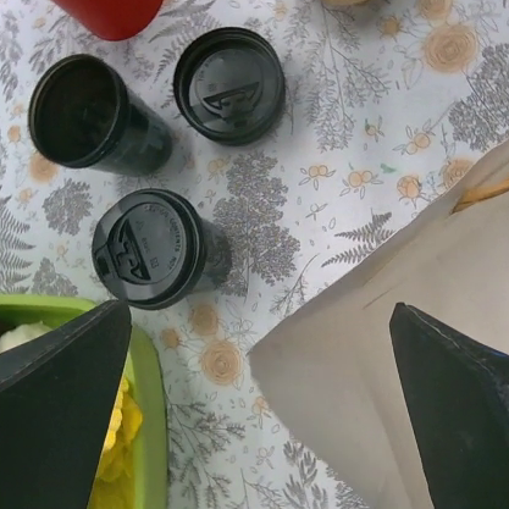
What gripper opening do I need for the black lid at (230, 82)? In cm, please. Reply in plain English. Something like 9.5 cm.
Calculate the distance from the black lid at (230, 82) to the black cup at (88, 121). In cm, please. Reply in plain English. Straight line: 13.5 cm.
What's the distance from my viewpoint to the black lid at (230, 82)? In cm, please. Reply in plain English. Depth: 40.6 cm.
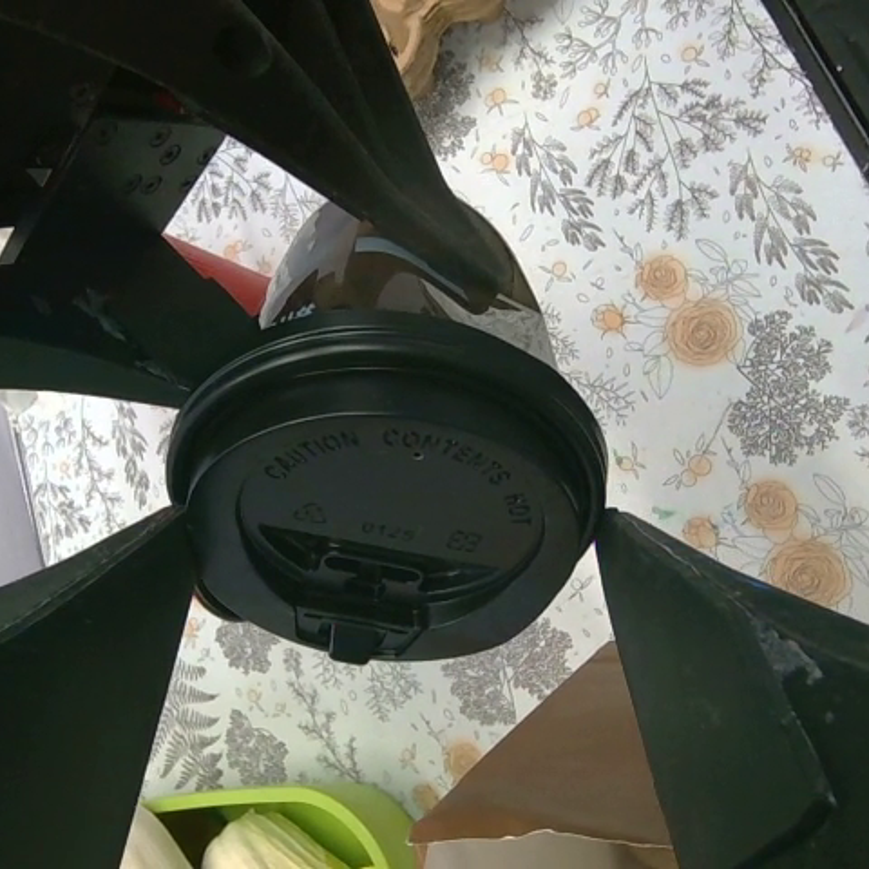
What's the distance from my viewpoint to the black lid? In cm, please. Reply in plain English. Depth: 12.4 cm.
